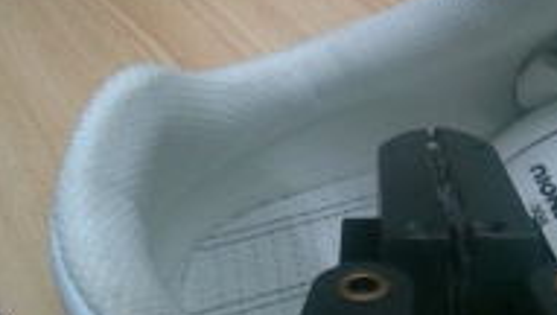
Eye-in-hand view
Give me the direct distance from the surface at 497,10 to the surface at 403,30. Spell it out. Two centimetres.
Depth of the surface at 27,182 from the viewer? Spell it out. Twenty-two centimetres.
Is the surface at 543,24 more remote from the camera than the surface at 30,4? Reply YES or NO. NO.
